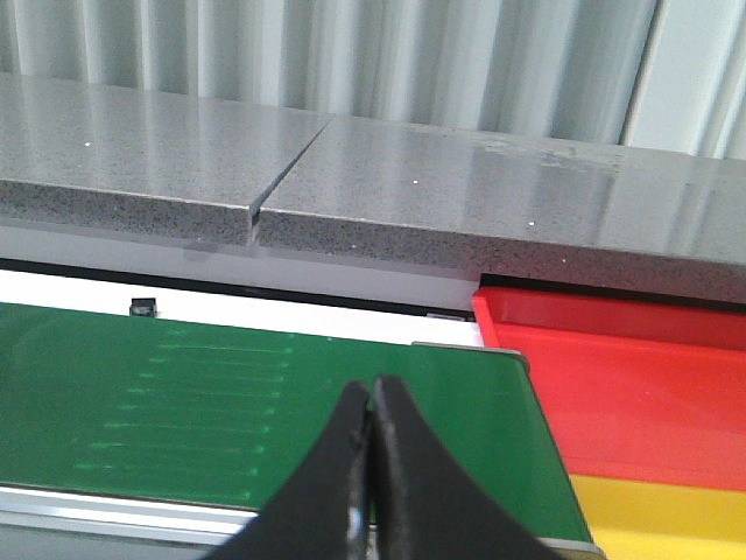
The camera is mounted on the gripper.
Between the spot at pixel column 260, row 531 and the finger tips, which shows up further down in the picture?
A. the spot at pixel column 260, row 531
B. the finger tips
A. the spot at pixel column 260, row 531

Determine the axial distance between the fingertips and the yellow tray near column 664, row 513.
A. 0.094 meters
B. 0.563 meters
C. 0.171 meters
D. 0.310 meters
C. 0.171 meters

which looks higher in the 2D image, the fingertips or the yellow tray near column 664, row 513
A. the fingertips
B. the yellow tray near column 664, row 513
A. the fingertips

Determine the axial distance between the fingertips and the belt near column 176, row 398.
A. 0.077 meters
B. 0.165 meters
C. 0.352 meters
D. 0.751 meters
B. 0.165 meters

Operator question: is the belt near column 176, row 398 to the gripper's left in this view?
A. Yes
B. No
A. Yes

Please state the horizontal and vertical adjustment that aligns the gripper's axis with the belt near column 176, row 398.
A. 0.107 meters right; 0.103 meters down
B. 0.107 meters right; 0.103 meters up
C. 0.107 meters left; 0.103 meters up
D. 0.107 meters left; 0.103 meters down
D. 0.107 meters left; 0.103 meters down

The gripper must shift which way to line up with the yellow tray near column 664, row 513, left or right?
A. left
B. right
B. right

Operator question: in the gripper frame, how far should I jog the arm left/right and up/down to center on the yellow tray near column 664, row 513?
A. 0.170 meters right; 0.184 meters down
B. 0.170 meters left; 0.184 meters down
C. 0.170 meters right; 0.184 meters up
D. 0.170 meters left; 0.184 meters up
A. 0.170 meters right; 0.184 meters down

